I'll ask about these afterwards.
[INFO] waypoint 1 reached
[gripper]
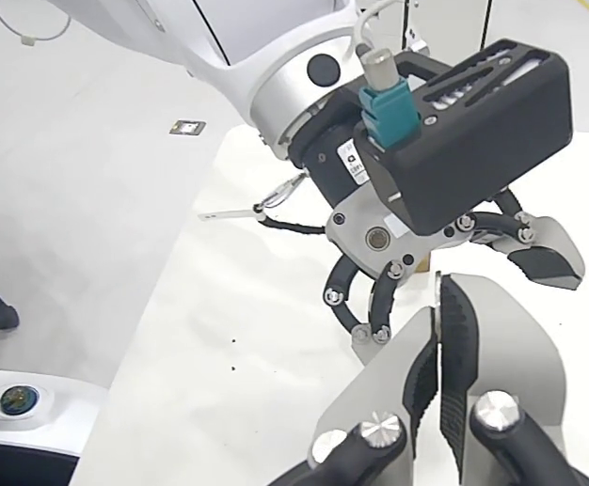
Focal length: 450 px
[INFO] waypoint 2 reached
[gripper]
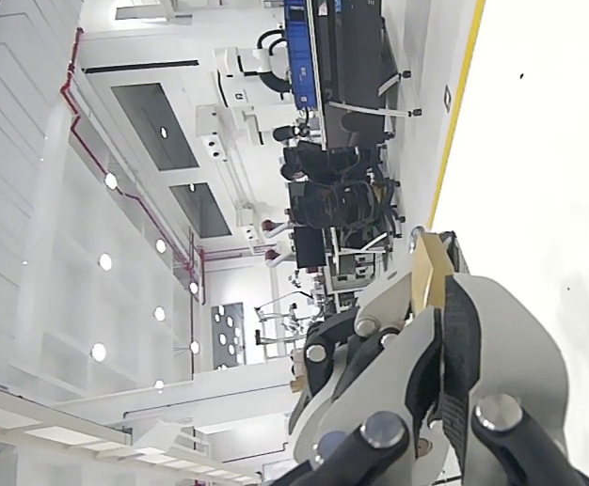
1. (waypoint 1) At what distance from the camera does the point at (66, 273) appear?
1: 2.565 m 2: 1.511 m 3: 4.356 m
2: 1.511 m
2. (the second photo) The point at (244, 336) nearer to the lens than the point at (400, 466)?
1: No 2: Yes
1: No
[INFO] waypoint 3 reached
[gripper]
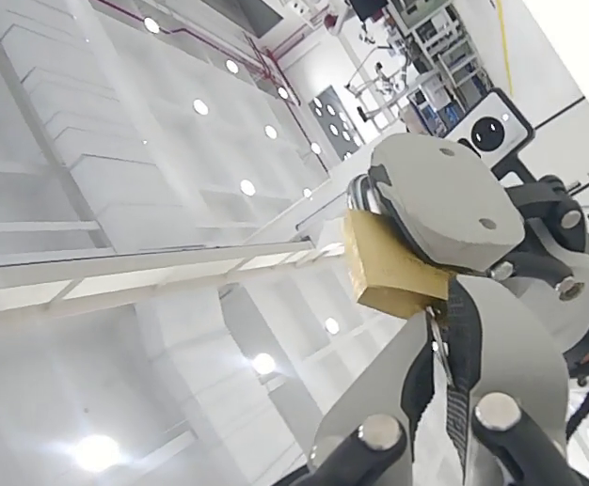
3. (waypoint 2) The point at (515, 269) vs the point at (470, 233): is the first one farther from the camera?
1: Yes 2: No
2: No
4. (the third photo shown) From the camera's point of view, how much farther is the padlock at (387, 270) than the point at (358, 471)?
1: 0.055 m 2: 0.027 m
1: 0.055 m
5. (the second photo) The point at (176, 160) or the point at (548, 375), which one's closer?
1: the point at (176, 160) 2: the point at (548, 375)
2: the point at (548, 375)
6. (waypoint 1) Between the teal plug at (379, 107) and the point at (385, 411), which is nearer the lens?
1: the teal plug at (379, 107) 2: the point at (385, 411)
2: the point at (385, 411)
